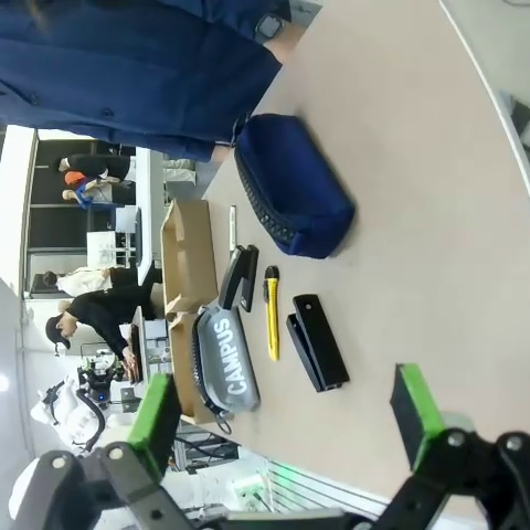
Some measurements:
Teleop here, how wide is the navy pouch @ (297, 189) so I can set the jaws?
Best guess: 10.5 cm.
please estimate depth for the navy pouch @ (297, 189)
I'd estimate 44.0 cm.
